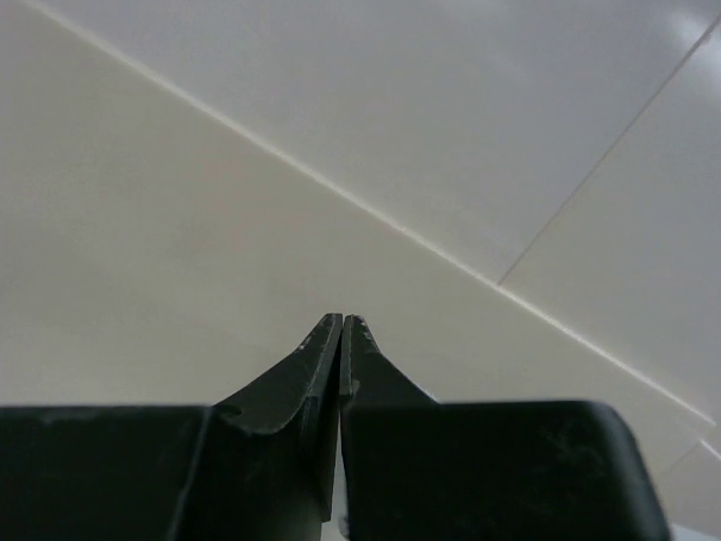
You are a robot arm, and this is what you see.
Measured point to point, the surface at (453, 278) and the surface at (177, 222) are 33.9 centimetres apart.
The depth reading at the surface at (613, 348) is 68.0 centimetres.
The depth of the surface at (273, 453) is 4.5 centimetres.
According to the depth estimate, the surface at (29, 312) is 54.5 centimetres from the camera.
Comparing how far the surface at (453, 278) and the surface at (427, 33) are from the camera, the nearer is the surface at (427, 33).
